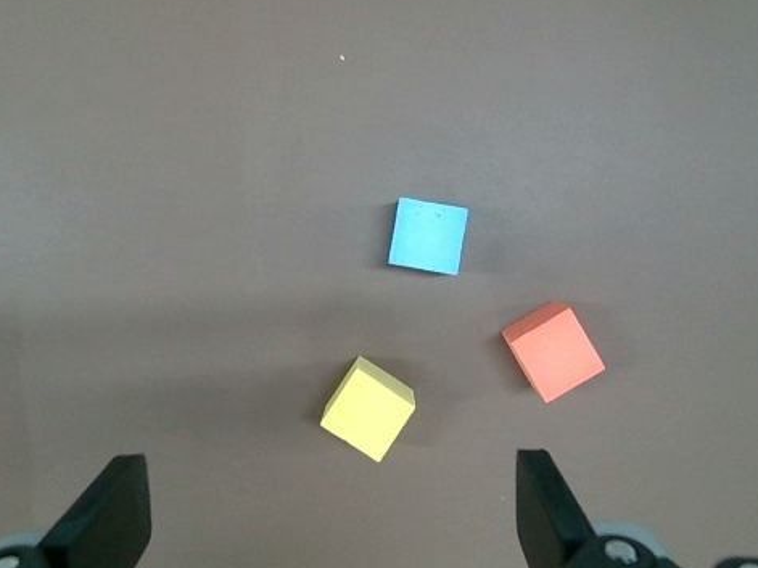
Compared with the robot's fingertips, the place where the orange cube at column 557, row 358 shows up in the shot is higher.
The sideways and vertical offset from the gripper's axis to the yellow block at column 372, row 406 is 13 millimetres to the right and 132 millimetres down.
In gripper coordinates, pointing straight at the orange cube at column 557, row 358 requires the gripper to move down.
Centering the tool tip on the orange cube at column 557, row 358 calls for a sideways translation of 176 millimetres to the right.
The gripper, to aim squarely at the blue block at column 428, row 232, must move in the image up.
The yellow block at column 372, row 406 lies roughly 388 millimetres from the fingertips.
